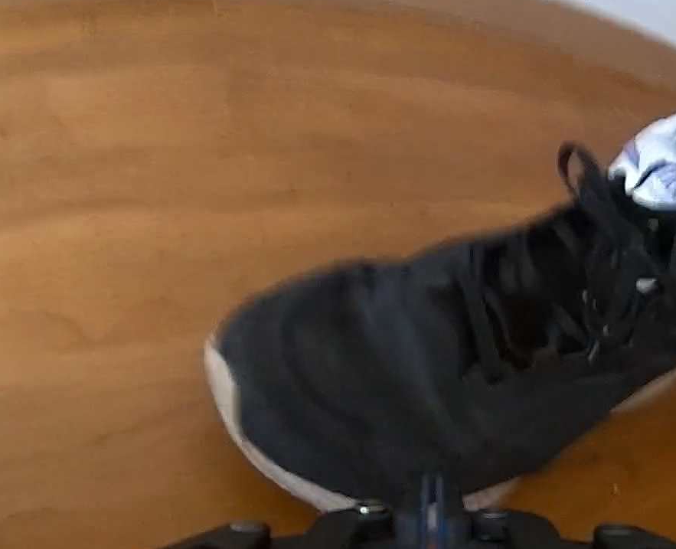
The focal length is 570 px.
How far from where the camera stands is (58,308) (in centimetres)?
19.4

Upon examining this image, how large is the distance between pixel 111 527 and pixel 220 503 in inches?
1.47

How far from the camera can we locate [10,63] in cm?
28.5

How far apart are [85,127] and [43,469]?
0.577 ft

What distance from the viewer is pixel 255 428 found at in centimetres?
15.8

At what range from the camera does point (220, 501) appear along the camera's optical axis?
16.7 centimetres

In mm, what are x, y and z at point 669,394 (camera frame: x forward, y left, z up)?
(258, -177, -61)

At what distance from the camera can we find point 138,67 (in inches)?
11.97

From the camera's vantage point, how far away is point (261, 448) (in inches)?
6.20

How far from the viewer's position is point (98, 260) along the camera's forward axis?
21.3 cm

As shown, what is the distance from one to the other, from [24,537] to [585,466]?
0.743ft

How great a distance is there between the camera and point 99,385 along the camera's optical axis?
0.18 metres

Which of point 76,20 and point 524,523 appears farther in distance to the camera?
point 76,20

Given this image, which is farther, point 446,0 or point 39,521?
point 446,0

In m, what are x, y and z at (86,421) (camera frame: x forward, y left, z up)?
(0.172, 0.087, -0.045)

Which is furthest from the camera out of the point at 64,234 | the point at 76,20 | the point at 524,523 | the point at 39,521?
the point at 76,20

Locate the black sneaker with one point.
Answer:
(483, 336)

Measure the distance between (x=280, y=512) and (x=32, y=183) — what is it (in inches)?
7.24
